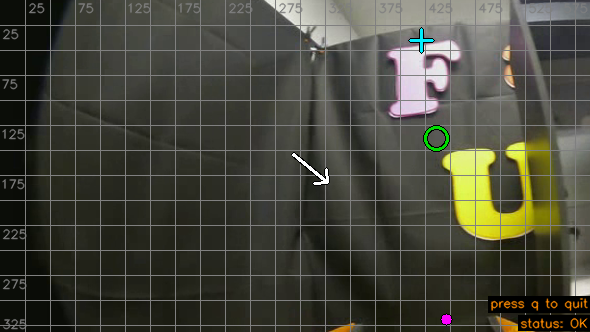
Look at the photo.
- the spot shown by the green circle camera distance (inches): 36.9
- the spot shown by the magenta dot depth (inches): 31.5
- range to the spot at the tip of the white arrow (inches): 44.5
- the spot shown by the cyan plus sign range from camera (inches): 42.8
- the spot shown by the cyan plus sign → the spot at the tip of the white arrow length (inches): 27.2
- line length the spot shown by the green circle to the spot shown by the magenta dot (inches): 25.2
